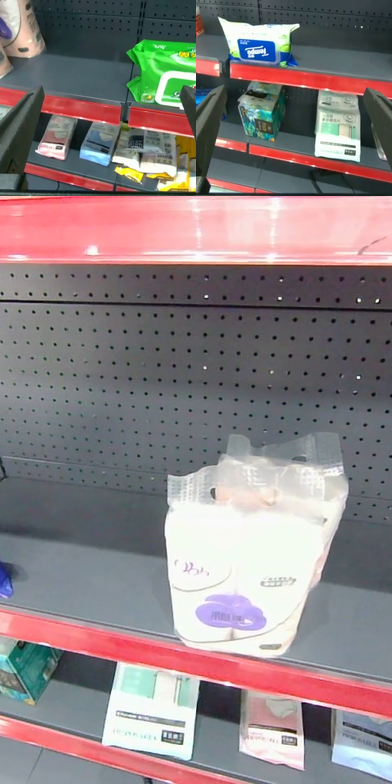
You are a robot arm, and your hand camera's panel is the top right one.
Along the camera's viewing axis, the white-and-blue wipes pack seen at (258, 40) is 413mm out.
Of pixel (205, 56) and pixel (331, 31), nearest the camera position is pixel (205, 56).
The range from the camera to pixel (259, 80) is 470mm.
In this image, the depth of pixel (241, 130) is roughly 773mm.
The camera sees pixel (268, 20) at a depth of 682mm.
Given pixel (383, 185) and pixel (345, 82), the farther one from the lens is pixel (383, 185).
